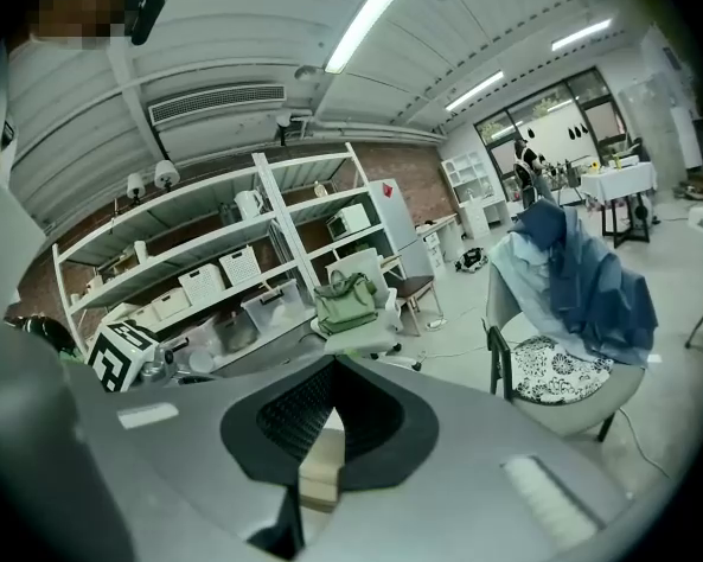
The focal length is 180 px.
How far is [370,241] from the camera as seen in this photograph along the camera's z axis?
1.991 meters

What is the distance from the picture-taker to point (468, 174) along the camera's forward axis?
3.198m

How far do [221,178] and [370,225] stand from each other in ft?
4.556

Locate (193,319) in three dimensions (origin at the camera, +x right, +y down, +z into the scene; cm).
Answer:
(-142.7, 37.6, 128.9)

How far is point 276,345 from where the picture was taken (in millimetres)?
1748

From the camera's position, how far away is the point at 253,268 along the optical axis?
1.183 metres

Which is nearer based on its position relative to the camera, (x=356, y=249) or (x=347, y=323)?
(x=347, y=323)

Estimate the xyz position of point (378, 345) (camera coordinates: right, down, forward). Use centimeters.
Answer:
(15.2, 35.7, 96.5)

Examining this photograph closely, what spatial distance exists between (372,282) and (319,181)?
1.586 meters

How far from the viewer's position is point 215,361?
91.1cm

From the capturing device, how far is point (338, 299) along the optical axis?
1.295 meters

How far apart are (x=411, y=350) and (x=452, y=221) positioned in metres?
2.363

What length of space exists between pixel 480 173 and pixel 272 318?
4661mm

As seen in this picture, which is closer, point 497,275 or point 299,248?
point 497,275

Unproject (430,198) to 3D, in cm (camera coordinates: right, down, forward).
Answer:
(163.9, -165.7, 330.3)

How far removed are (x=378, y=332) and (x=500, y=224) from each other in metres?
4.173

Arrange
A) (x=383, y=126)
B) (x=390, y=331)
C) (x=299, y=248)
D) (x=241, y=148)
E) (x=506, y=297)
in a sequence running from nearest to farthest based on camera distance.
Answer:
1. (x=506, y=297)
2. (x=390, y=331)
3. (x=299, y=248)
4. (x=241, y=148)
5. (x=383, y=126)

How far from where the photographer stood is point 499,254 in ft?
1.759

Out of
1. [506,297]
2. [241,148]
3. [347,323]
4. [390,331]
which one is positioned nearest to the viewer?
[506,297]

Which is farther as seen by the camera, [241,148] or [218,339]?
[241,148]

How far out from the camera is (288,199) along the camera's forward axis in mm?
1880

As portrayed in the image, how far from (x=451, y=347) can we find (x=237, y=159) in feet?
9.324

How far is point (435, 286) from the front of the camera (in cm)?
222.4
